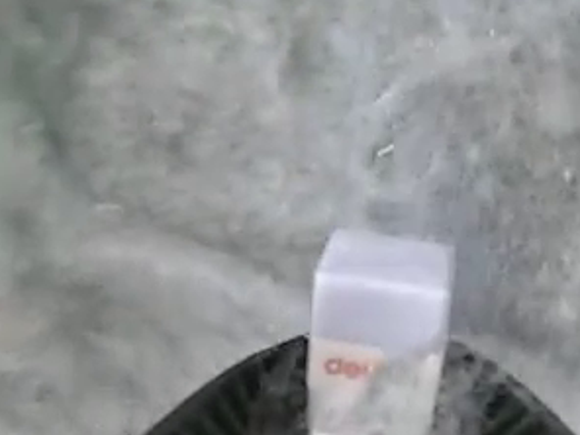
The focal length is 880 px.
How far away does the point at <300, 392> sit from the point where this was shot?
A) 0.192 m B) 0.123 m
B)
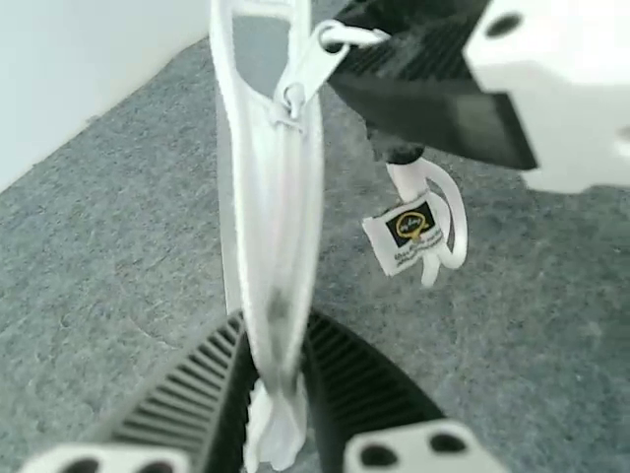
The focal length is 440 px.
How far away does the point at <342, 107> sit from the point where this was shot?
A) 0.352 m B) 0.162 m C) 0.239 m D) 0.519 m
A)
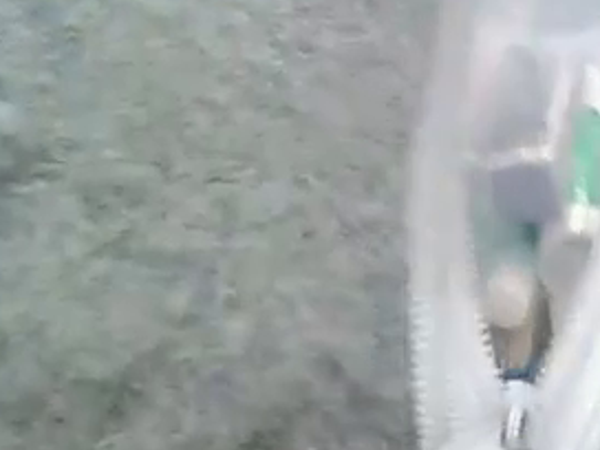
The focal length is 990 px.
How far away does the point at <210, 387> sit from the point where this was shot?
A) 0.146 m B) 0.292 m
B)
